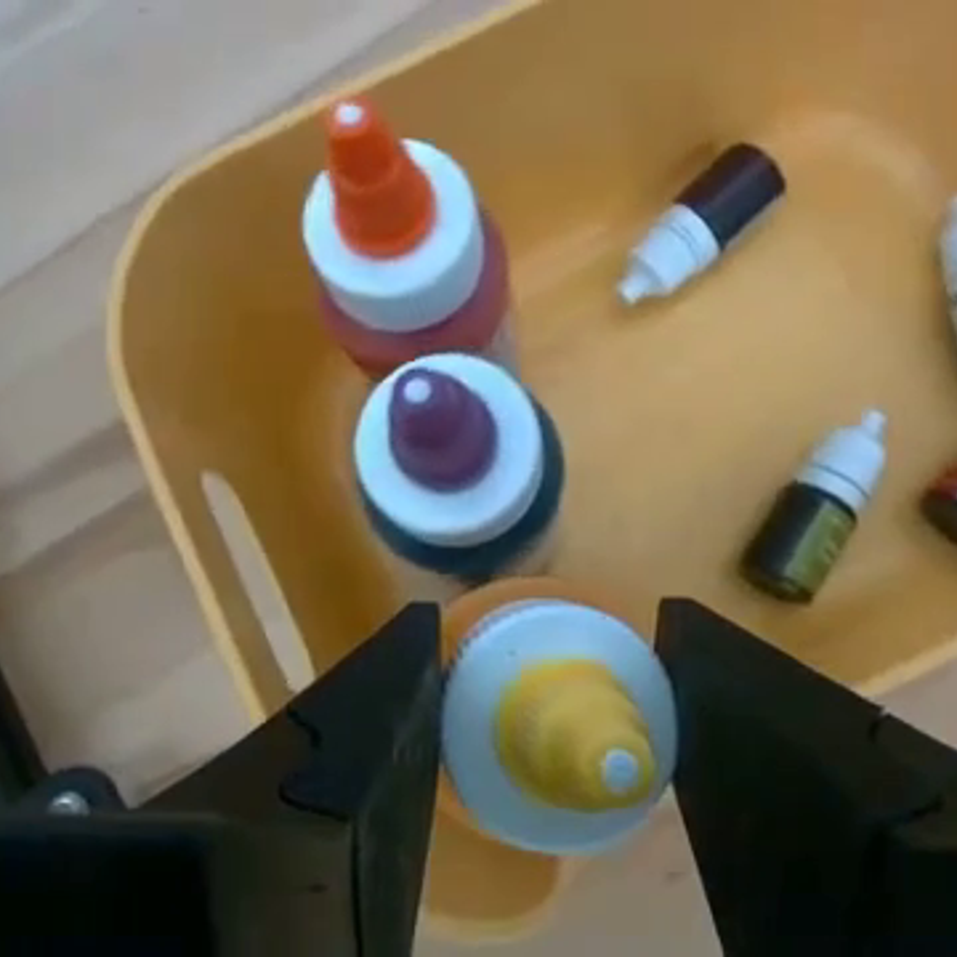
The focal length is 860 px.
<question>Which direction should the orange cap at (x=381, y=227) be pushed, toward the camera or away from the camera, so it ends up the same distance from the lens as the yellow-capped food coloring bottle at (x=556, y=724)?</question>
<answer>toward the camera</answer>
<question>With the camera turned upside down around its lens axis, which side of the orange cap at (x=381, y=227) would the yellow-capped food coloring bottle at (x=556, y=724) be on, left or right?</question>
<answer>left</answer>
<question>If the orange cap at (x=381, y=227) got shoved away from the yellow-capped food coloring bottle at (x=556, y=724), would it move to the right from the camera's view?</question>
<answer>no</answer>
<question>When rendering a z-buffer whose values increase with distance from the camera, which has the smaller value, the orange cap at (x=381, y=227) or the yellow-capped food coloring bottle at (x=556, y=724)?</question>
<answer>the yellow-capped food coloring bottle</answer>
